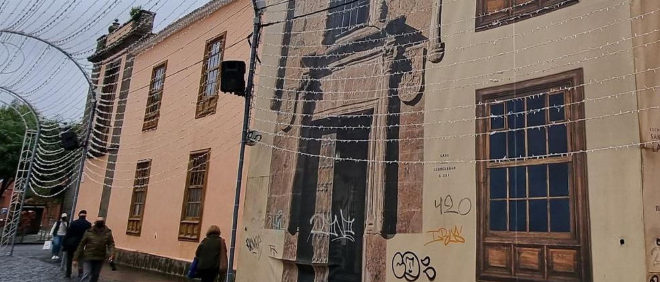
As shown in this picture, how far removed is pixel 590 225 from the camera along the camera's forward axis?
4.88 metres

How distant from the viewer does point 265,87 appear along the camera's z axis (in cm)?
936

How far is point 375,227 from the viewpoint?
6.74 meters

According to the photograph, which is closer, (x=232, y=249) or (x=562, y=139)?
(x=562, y=139)

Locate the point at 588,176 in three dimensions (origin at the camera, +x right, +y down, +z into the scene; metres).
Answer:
(2.54, 0.35, 4.98)

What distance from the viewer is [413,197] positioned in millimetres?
6394

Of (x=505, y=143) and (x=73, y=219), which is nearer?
(x=505, y=143)

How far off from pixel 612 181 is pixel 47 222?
36.7 metres

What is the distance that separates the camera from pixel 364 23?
7.75 metres

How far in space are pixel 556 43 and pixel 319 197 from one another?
393 centimetres

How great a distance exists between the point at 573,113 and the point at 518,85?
26.8 inches

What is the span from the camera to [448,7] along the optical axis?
6.59 meters

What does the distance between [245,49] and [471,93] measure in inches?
293

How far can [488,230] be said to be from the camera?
5574 mm

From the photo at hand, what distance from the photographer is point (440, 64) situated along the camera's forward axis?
6.45 m

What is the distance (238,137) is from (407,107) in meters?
5.84

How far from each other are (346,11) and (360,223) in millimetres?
3494

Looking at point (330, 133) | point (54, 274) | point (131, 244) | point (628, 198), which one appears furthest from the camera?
point (131, 244)

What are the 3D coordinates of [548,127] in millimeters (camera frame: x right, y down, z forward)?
(2318, -142, 5360)

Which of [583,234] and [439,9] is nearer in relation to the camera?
[583,234]

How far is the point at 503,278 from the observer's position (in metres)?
5.33

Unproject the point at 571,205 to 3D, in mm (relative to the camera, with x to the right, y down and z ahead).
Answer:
(2411, 646, 5057)

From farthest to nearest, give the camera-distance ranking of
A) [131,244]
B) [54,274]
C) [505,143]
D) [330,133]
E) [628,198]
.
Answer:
[131,244], [54,274], [330,133], [505,143], [628,198]
